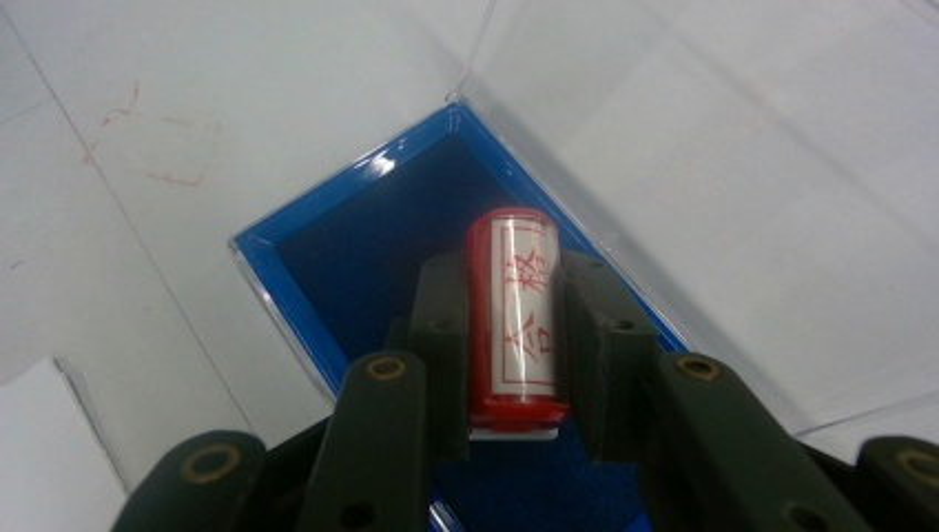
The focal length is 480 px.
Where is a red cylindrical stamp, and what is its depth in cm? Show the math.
Pixel: (512, 249)
Opposite edges: (514, 209), (518, 430)
Span in pixels = √((518 − 514)² + (430 − 209)²) = 221 px
True span ≈ 4.3 cm
Depth = focal length × true span / span in pixels = 480 × 4.3 / 221 = 9.3 cm
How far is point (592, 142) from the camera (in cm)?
17.1
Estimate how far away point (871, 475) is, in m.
0.055
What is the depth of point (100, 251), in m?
0.154
